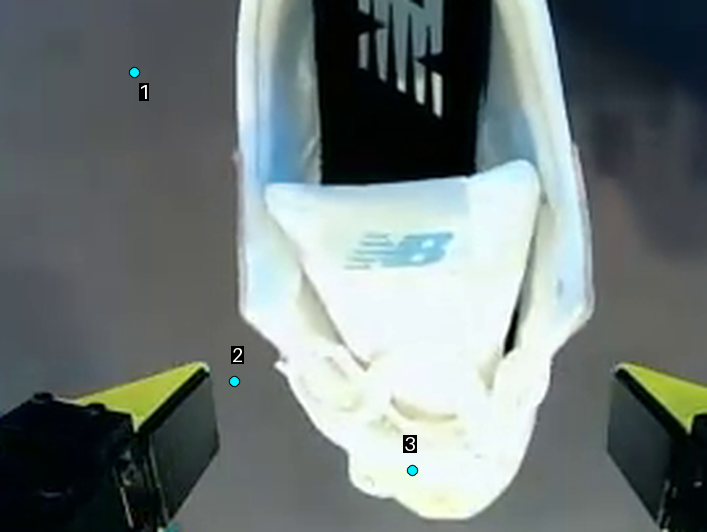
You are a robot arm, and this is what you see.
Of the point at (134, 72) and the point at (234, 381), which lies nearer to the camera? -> point at (134, 72)
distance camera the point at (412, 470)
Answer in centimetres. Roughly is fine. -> 18
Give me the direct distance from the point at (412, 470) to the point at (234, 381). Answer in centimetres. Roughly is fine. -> 15
